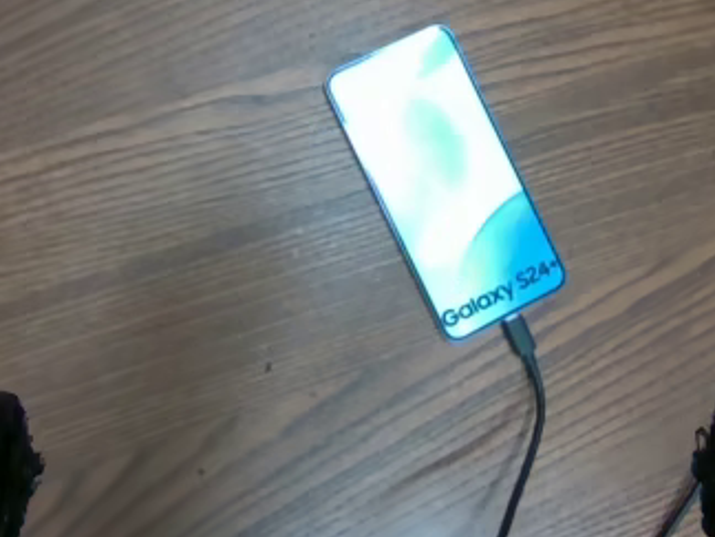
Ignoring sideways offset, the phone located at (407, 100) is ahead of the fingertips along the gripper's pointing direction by 29.3 centimeters.
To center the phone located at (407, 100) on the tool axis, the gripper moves 1.4 centimeters right and 5.9 centimeters down.
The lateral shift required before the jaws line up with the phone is 1.4 centimeters right.
